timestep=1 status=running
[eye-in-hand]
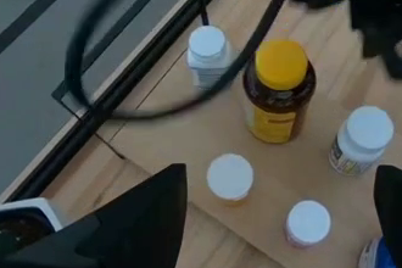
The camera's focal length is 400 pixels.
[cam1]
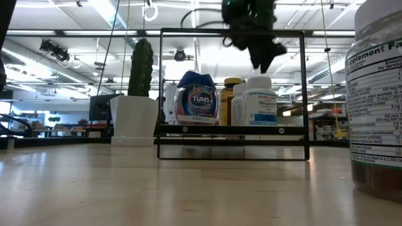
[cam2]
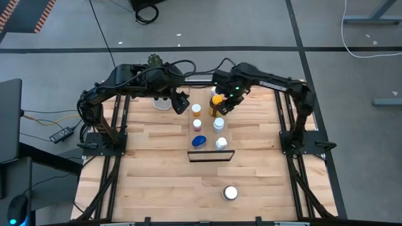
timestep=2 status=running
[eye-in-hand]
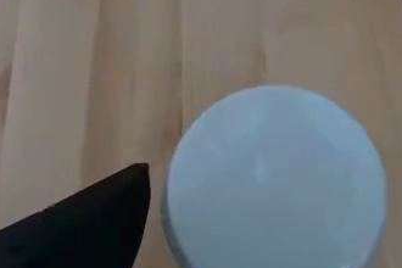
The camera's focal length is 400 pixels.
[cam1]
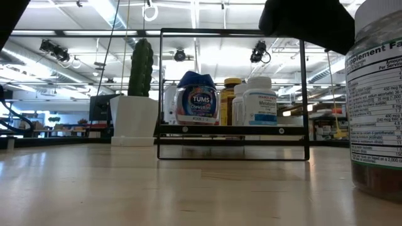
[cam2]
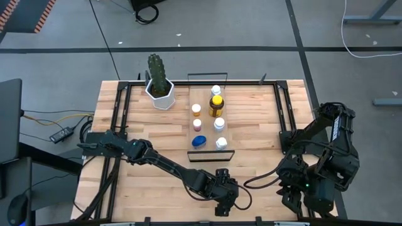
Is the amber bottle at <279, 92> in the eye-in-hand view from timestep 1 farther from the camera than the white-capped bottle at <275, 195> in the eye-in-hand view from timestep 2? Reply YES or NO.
YES
